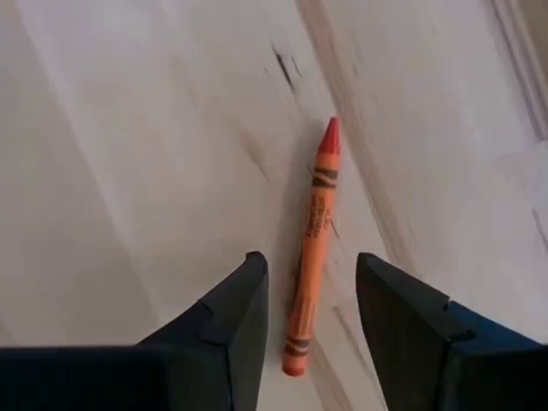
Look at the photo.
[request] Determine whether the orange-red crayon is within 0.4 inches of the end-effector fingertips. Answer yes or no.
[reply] No
